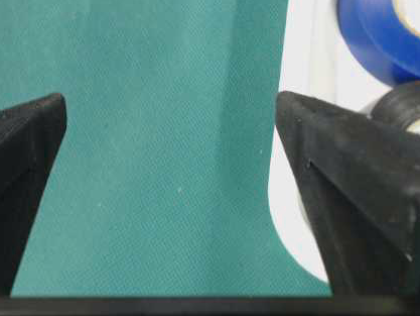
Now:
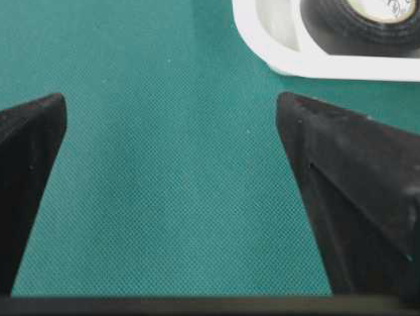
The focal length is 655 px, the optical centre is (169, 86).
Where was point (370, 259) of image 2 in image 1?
on the gripper
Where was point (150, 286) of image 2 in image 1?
out of view
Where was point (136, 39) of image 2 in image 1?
[148, 145]
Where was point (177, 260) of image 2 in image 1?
out of view
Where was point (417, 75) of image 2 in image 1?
out of view
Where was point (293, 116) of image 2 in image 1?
on the gripper
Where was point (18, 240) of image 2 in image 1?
on the gripper
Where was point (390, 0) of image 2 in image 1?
out of view
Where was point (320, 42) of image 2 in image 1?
hidden
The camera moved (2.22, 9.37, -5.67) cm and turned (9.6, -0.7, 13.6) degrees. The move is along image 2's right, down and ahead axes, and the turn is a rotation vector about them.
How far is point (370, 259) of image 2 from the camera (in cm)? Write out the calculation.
Same point in image 1: it moves with the camera, so can't triangulate
Estimated depth ≈ 11.9 cm
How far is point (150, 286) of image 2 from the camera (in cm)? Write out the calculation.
Same point in image 1: out of view, so can't triangulate
Estimated depth ≈ 25.8 cm
